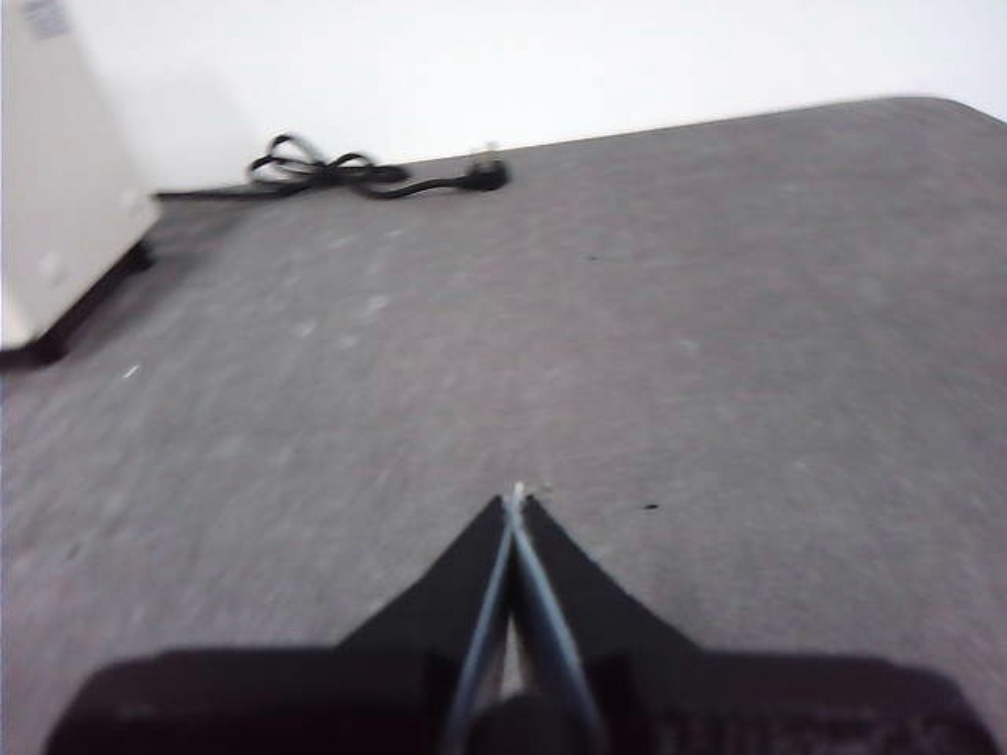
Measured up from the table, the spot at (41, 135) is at 124 millimetres.
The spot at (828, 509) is 0 millimetres above the table.
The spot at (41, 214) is 85 millimetres above the table.
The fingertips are 119 millimetres off the table.
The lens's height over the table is 214 millimetres.
